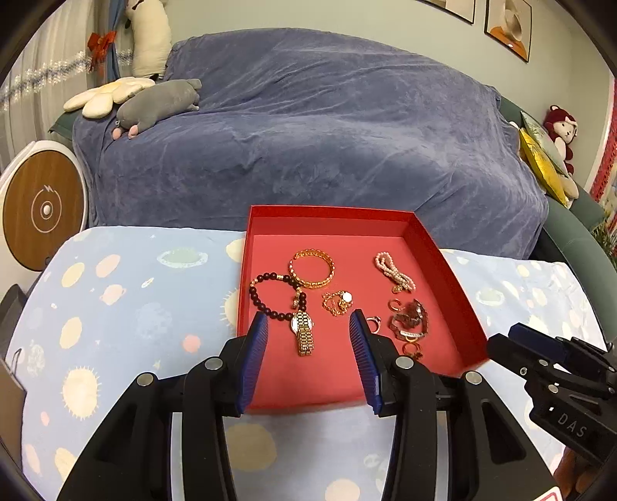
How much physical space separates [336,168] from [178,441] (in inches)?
29.33

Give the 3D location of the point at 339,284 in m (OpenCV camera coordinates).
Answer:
(0.035, 0.031, 0.286)

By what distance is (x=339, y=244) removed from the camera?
336 mm

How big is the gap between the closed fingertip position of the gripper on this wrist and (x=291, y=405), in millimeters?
67

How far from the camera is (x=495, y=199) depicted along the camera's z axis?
28.76 inches

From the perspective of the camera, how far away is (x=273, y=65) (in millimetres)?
858

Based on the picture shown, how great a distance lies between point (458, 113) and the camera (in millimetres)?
925

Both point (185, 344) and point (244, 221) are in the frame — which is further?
point (244, 221)

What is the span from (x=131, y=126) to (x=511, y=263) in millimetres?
1300

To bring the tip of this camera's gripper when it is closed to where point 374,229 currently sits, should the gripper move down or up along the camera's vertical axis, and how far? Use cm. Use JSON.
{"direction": "up", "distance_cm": 8.0}

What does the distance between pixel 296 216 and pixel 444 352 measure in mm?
255

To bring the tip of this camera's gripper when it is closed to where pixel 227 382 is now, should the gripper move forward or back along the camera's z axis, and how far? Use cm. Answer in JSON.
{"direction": "back", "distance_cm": 6.0}

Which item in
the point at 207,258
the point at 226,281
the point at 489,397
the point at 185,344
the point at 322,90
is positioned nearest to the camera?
the point at 489,397

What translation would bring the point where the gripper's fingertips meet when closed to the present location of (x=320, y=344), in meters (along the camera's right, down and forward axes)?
(0.011, 0.051, 0.099)

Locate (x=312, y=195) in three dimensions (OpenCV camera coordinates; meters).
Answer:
(0.009, -0.205, 0.746)

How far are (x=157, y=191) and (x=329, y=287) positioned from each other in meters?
0.78

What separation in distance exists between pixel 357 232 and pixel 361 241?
0.01m

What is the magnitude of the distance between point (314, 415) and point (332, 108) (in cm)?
106.9

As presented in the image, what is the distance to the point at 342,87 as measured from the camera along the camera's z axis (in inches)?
34.19

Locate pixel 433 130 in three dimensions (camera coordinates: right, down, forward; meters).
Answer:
(0.582, -0.608, 0.899)

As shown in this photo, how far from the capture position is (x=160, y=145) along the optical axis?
64.9 cm

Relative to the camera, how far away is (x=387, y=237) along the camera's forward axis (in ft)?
1.18

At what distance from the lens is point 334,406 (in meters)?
0.16

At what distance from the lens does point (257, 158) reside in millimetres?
689

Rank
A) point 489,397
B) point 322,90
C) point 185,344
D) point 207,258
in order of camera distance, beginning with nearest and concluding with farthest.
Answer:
point 489,397 → point 185,344 → point 207,258 → point 322,90

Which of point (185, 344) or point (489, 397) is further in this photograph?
point (185, 344)

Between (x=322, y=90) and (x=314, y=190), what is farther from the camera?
(x=322, y=90)
